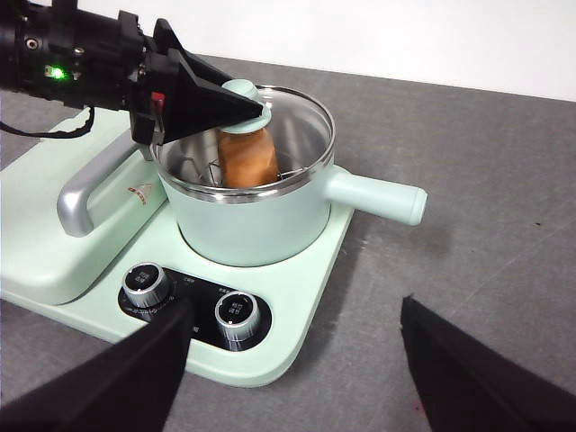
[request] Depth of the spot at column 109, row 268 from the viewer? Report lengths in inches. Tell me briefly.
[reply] The spot at column 109, row 268 is at a depth of 14.4 inches.
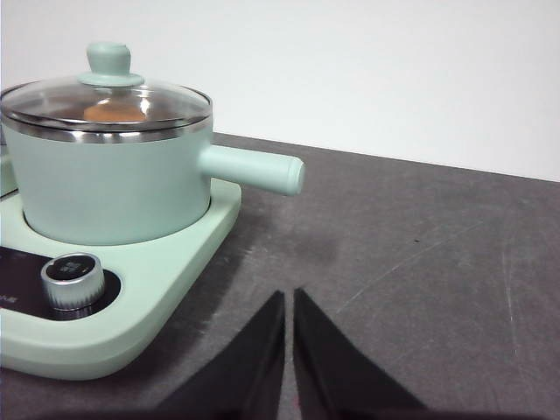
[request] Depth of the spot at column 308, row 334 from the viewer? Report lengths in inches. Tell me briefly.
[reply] The spot at column 308, row 334 is at a depth of 3.6 inches.
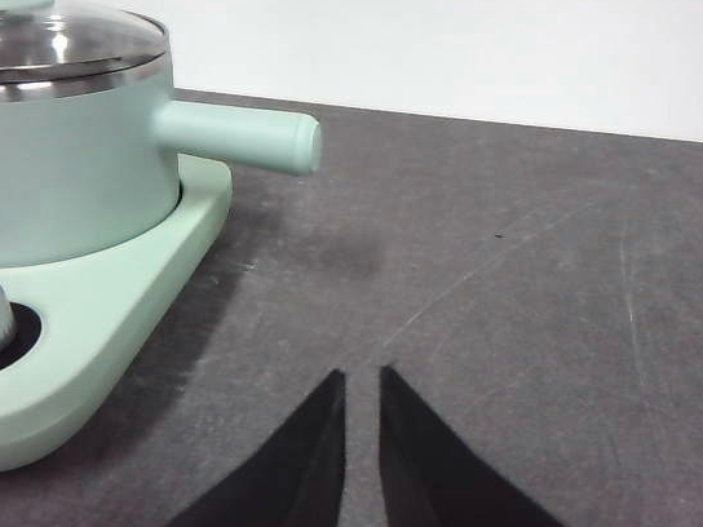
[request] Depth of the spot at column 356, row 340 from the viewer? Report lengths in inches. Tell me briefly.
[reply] The spot at column 356, row 340 is at a depth of 13.4 inches.
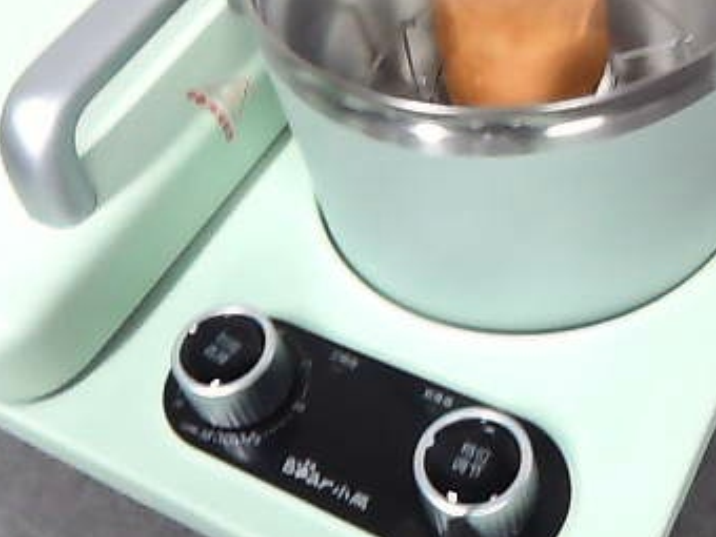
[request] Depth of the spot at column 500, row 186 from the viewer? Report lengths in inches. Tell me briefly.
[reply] The spot at column 500, row 186 is at a depth of 9.6 inches.
